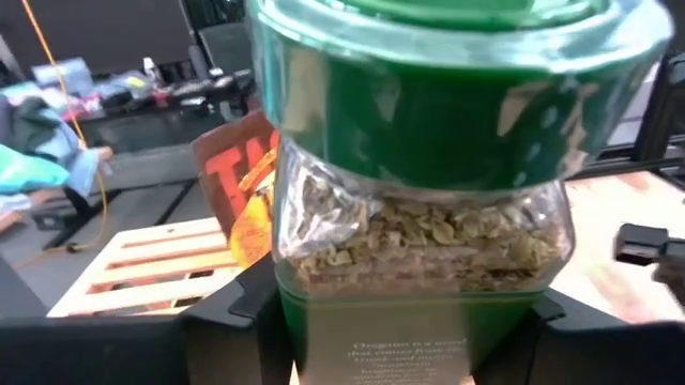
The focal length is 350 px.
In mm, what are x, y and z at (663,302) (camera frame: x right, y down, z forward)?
(351, 116, 379)

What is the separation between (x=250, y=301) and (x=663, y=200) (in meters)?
0.684

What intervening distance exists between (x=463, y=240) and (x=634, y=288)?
0.476 m

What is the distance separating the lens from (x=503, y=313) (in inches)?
2.54

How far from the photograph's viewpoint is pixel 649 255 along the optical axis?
0.309 meters

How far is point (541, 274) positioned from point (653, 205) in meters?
0.628

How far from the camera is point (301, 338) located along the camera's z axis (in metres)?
0.070

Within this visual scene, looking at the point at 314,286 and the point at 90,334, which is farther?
the point at 314,286

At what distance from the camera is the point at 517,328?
6.6 cm

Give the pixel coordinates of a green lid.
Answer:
[428, 96]

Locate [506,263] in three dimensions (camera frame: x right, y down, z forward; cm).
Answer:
(2.8, 1.2, 5.9)

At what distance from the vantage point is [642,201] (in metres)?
0.532

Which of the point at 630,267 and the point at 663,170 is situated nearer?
the point at 630,267

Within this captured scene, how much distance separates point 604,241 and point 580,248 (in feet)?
0.124

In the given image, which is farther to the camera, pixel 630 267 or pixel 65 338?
pixel 630 267

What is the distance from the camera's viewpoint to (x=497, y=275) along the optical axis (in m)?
0.061

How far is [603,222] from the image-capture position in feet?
1.652

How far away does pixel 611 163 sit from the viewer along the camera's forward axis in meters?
0.611
